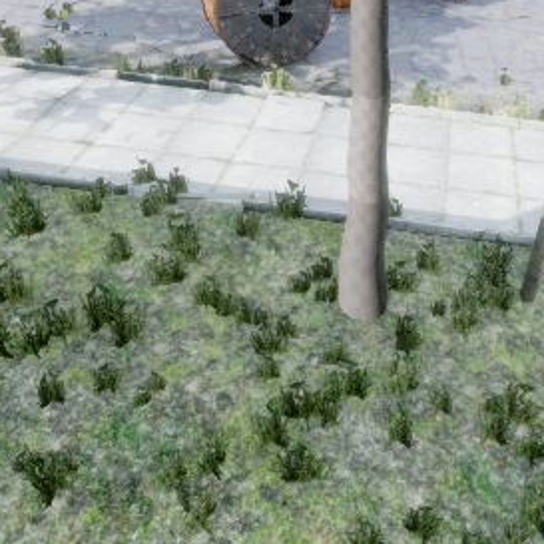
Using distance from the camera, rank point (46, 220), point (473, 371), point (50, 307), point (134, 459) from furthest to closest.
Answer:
1. point (46, 220)
2. point (50, 307)
3. point (473, 371)
4. point (134, 459)

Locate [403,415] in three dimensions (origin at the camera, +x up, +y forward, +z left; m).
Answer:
(-1.18, 5.32, -1.12)

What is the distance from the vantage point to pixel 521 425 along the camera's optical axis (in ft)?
18.3

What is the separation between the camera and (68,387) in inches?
247

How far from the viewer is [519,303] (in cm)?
670

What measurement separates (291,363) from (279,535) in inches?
64.6

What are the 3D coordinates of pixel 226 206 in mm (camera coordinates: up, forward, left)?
(860, 8243, 518)

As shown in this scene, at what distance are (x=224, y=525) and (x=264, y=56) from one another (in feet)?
27.0

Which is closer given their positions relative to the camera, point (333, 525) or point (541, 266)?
point (333, 525)

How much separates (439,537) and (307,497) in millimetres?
1068

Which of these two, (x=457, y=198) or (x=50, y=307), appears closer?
(x=50, y=307)

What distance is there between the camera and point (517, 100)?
10281 mm

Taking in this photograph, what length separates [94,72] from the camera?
10979 millimetres

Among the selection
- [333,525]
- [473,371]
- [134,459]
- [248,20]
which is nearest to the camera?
[333,525]

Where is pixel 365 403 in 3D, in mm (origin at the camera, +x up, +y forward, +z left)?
(-1180, 5892, -892)

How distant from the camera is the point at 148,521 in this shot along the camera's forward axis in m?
5.27

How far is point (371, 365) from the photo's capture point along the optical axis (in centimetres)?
621

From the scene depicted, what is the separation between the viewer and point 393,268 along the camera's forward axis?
6737mm

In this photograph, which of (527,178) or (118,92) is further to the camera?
(118,92)

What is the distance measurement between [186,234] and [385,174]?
110 inches

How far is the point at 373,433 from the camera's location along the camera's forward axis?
5.66 meters

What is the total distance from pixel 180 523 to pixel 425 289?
3357 mm

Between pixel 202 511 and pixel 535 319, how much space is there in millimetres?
3779
